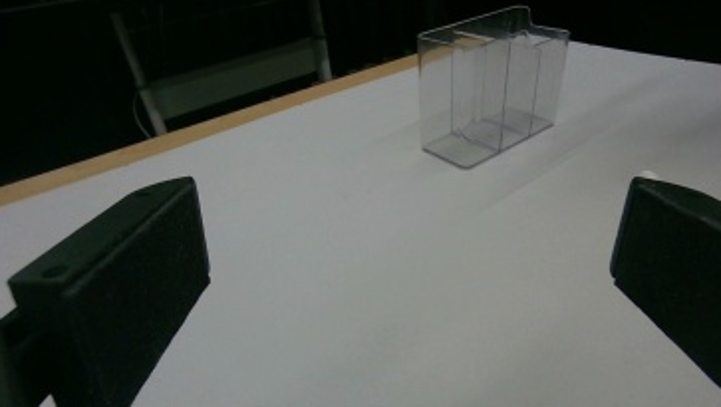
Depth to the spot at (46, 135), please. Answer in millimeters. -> About 1793 millimeters from the camera.
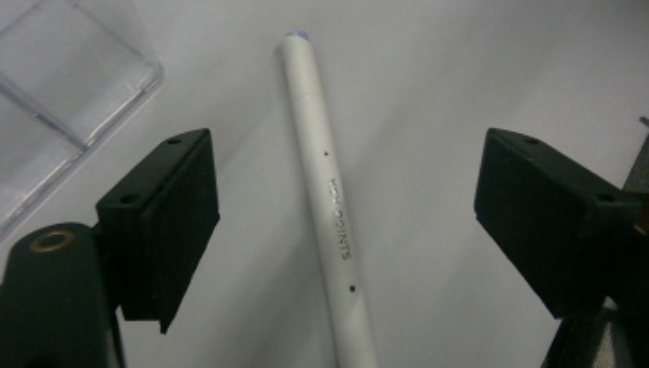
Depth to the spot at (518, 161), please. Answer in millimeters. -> About 89 millimeters from the camera.
